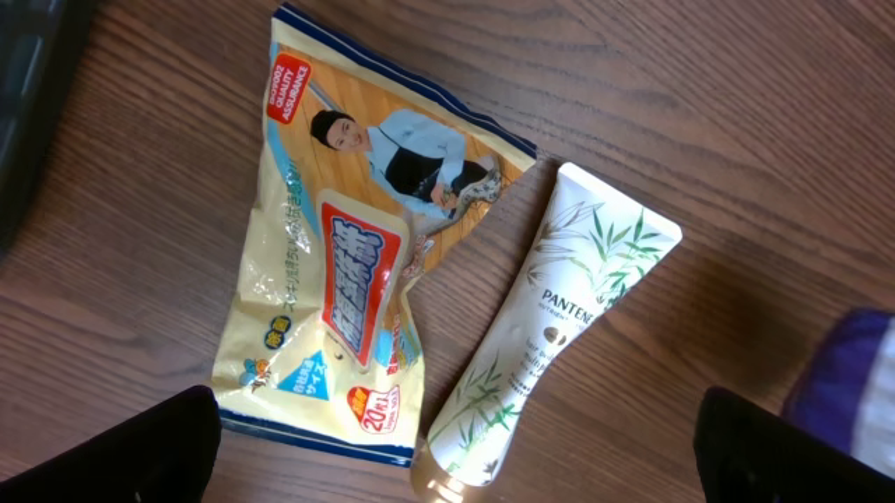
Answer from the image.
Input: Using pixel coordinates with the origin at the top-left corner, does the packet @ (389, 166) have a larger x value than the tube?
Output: no
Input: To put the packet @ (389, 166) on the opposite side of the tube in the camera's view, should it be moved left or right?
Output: right
